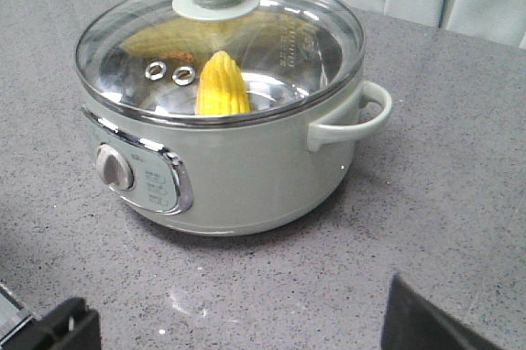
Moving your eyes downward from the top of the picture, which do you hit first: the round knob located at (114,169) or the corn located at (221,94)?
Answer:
the corn
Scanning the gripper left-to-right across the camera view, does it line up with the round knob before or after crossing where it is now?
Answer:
before
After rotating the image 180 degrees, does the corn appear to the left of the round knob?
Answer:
yes
